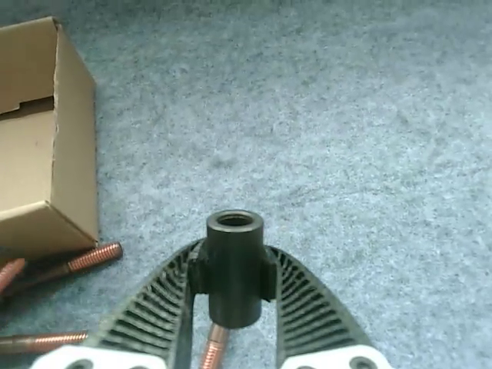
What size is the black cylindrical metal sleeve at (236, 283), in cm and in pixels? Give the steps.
Physical span ≈ 3.9 cm
Endpoints: (233, 211), (239, 327)
Apparent span = sqrt((239 - 233)^2 + (327 - 211)^2) = 116 px
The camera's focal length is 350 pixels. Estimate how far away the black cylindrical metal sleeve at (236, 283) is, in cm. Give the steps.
Depth = focal length * physical span / apparent span = 350 * 3.9 / 116 = 11.8 cm
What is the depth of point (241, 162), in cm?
22.9
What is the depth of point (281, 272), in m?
0.11
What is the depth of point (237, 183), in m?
0.22
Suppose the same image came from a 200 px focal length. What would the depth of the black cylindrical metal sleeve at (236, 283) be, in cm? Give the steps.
Depth = focal length * physical span / apparent span = 200 * 3.9 / 116 = 6.7 cm
